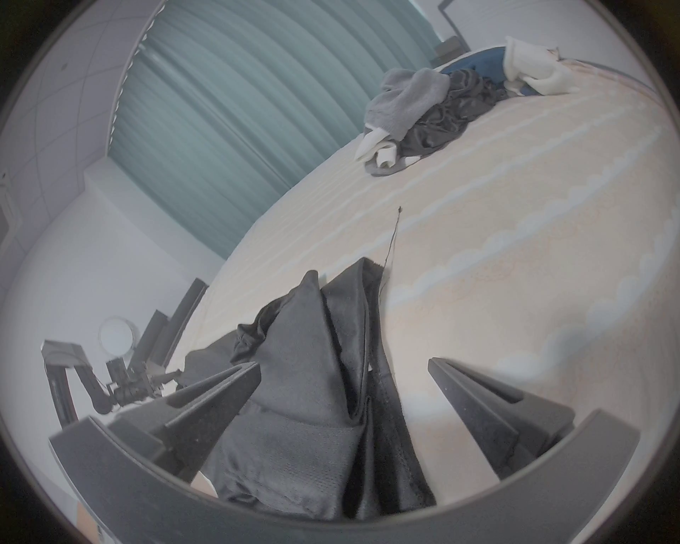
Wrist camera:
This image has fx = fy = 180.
### the camera and pixel x=197, y=276 more than 100 centimetres apart?
yes

### the camera and pixel x=219, y=149 more than 68 centimetres apart?
yes

### which one closer to camera, pixel x=459, y=324 or pixel x=292, y=125?
pixel x=459, y=324

### Is pixel x=374, y=355 nearer the camera than pixel x=423, y=406, or is it the reverse?
pixel x=423, y=406

